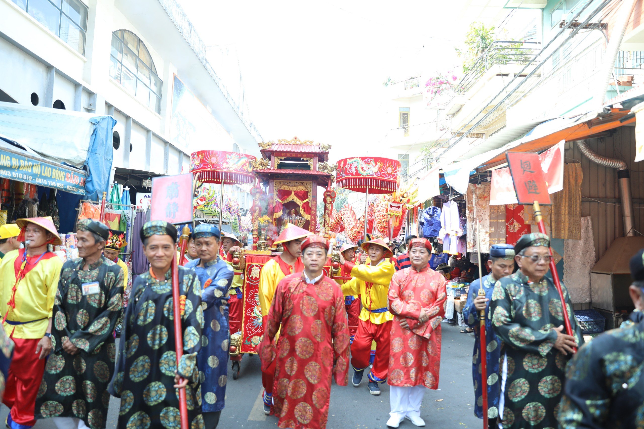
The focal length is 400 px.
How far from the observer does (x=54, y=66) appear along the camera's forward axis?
346 inches

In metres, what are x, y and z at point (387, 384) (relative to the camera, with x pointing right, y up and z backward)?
(0.90, -2.34, -5.55)

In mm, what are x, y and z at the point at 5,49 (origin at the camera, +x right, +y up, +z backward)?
(-5834, 3048, -7438)

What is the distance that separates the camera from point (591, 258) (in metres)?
7.32

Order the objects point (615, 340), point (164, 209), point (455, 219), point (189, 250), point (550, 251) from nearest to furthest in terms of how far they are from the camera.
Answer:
point (615, 340), point (550, 251), point (164, 209), point (189, 250), point (455, 219)

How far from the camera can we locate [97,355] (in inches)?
120

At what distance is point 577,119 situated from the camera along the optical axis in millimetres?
5039

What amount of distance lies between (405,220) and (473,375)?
1013 cm

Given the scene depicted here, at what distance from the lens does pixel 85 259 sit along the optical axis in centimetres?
317

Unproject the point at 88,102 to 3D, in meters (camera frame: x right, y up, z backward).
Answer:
(-6.04, 2.91, -10.46)

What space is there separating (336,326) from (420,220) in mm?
7961

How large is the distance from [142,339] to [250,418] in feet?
6.74

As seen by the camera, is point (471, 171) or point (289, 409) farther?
point (471, 171)

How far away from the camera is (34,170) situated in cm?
501

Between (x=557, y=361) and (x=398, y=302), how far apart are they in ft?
5.88

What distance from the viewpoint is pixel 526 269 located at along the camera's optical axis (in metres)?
2.79

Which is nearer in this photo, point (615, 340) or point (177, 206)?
point (615, 340)

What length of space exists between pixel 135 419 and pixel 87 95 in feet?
33.3

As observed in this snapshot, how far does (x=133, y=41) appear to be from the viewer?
42.9 ft

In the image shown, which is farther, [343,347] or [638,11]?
[638,11]

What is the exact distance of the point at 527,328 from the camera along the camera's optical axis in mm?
2682

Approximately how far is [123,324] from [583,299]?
7.69 m

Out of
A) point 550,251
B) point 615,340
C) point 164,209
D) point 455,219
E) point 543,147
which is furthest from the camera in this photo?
point 455,219
